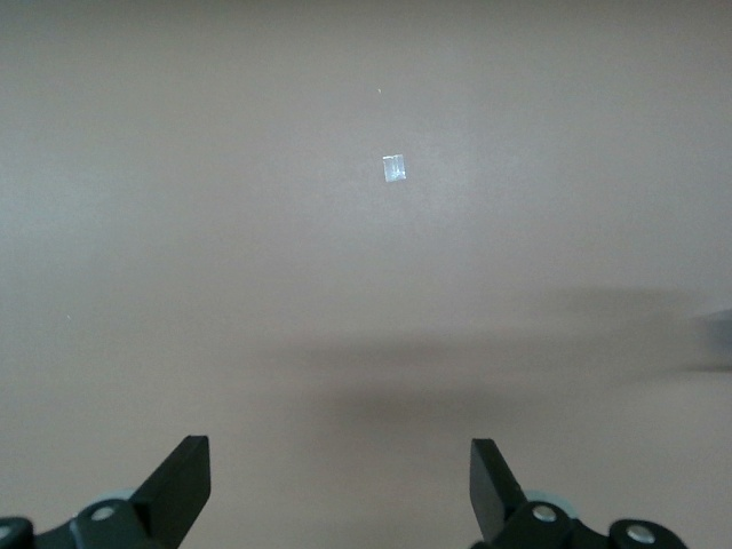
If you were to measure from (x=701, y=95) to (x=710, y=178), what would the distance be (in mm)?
92

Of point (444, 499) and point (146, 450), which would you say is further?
point (146, 450)

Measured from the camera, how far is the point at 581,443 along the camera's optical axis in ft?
1.76

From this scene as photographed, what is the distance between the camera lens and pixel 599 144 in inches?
19.68

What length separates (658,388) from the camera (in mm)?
520

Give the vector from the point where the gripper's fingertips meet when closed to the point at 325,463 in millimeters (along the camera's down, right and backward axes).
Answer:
(177, -47, -409)

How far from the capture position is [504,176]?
1.688 ft

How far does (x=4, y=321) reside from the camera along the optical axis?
0.60m

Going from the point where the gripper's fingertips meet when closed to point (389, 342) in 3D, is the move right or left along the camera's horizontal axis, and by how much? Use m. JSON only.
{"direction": "right", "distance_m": 0.035}

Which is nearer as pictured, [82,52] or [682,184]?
[682,184]

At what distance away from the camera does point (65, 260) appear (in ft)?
1.92

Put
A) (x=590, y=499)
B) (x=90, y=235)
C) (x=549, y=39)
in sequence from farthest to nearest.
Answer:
(x=90, y=235)
(x=590, y=499)
(x=549, y=39)

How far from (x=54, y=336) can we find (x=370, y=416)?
44.2 centimetres

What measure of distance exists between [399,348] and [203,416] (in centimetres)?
27.8

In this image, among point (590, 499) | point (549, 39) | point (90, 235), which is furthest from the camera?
point (90, 235)

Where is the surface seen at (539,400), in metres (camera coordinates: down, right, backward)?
(0.148, 0.206, -0.536)

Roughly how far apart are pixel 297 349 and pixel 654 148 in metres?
0.48

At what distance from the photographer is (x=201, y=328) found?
574mm

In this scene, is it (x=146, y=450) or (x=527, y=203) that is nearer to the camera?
(x=527, y=203)

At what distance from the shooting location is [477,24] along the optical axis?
50.1cm

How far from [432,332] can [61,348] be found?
0.50 m

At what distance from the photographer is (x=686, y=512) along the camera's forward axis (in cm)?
53.0

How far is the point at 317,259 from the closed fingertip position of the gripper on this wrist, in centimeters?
39.8

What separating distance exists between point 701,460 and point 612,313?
0.21 m

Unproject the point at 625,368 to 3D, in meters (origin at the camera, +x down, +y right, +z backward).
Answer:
(0.106, 0.303, -0.522)

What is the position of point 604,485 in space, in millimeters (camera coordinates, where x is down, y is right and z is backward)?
(252, 287, -538)

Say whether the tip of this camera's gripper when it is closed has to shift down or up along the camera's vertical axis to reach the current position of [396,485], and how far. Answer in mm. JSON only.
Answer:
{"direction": "down", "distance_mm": 202}
